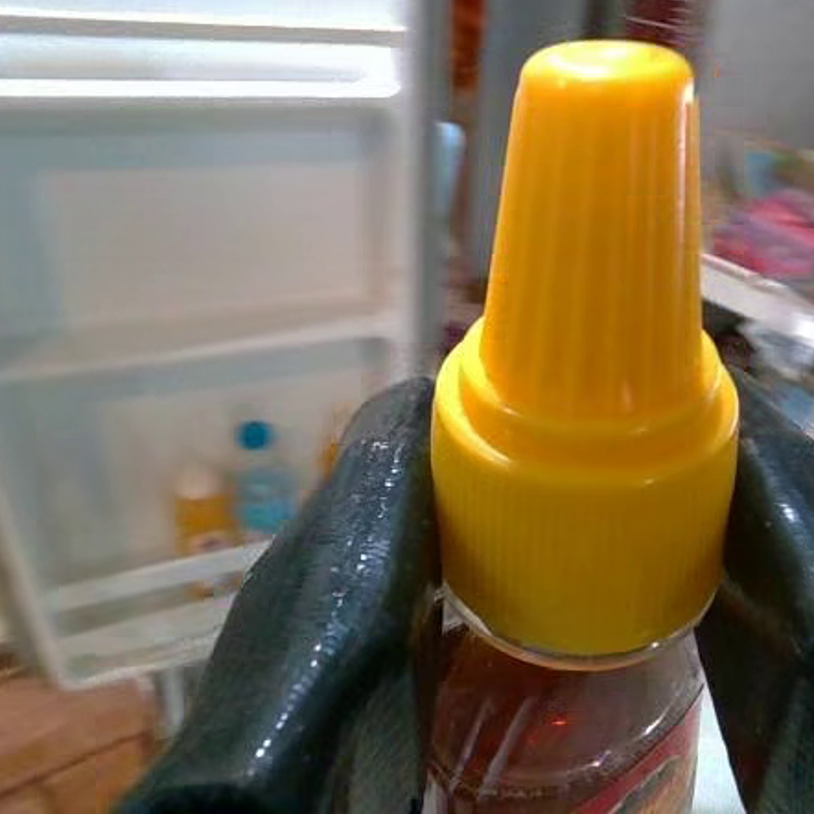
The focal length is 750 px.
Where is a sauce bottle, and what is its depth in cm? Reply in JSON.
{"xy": [581, 372], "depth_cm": 6.0}
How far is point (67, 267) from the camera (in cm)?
58.2
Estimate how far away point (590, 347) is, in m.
0.060
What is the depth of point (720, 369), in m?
0.068
